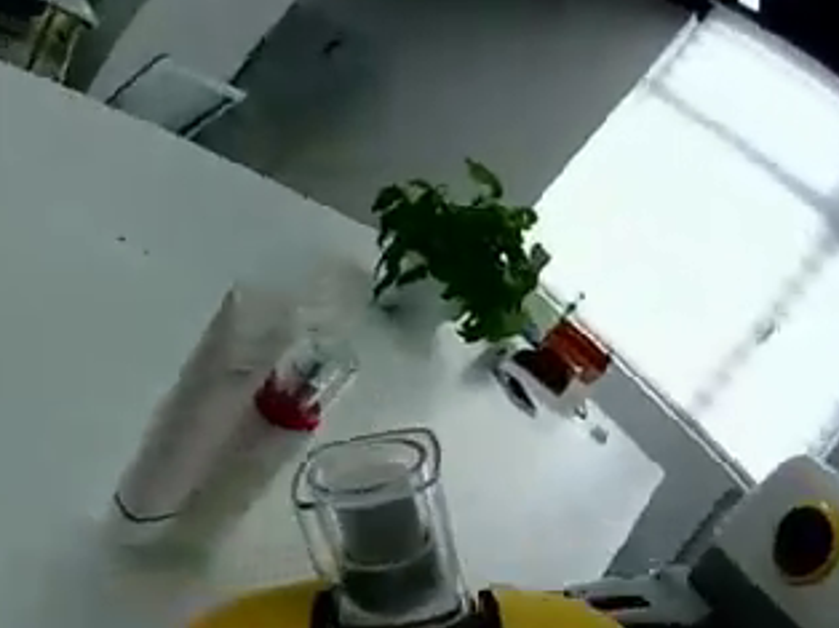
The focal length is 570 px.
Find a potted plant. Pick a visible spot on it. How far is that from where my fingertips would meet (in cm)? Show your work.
Where the fingertips would meet: at (395, 549), depth ≈ 12.4 cm
Potted plant: at (466, 252), depth ≈ 102.7 cm
Forward = object depth - fingertip depth = 102.7 - 12.4 = 90.3 cm
Right of the fingertips ≈ 11.2 cm
Down from the fingertips ≈ -19.6 cm
Straight-line distance = √(forward² + right² + down²) = √(90.3² + 11.2² + (-19.6)²) = 93.1 cm
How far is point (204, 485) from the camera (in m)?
0.307
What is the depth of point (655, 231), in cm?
236.4
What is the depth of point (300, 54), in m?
3.358
